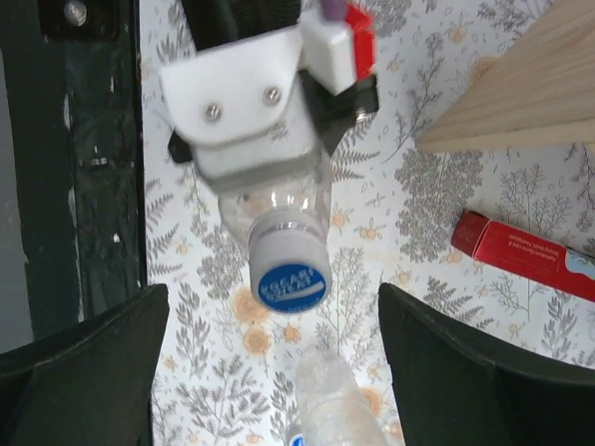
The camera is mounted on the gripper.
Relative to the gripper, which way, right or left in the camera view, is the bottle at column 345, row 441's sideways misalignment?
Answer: Right
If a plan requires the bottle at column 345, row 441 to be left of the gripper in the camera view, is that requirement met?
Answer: No
